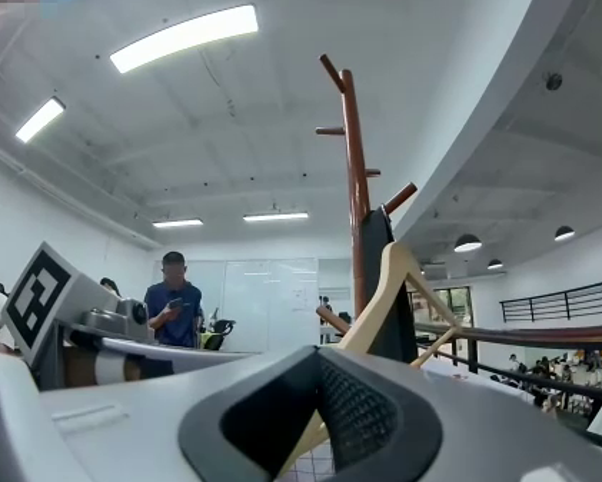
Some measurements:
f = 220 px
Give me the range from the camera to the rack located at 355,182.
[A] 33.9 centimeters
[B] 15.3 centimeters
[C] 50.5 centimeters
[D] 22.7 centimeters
[A] 33.9 centimeters
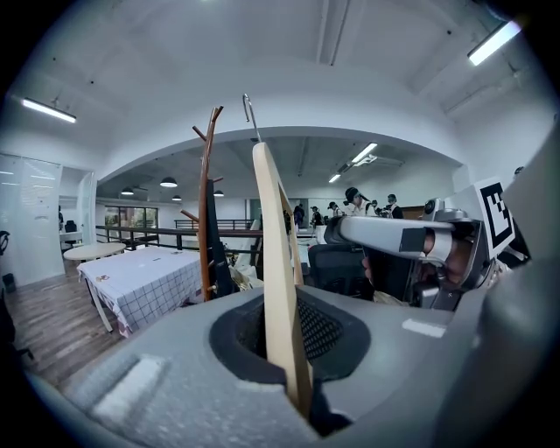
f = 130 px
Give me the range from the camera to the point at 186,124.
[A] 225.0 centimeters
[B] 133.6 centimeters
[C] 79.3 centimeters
[B] 133.6 centimeters
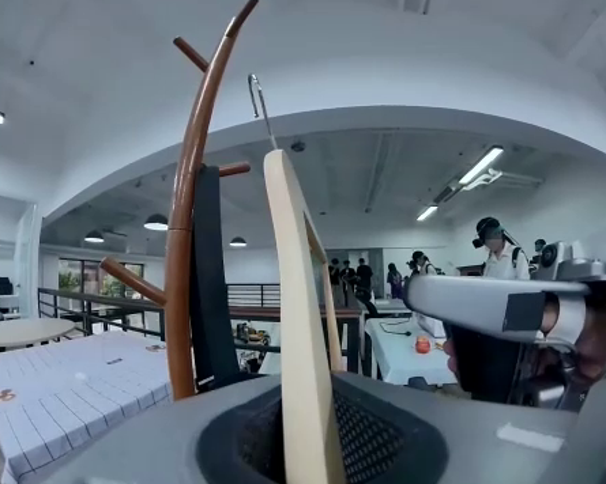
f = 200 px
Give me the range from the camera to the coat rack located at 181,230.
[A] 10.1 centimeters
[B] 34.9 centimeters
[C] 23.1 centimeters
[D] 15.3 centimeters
[C] 23.1 centimeters
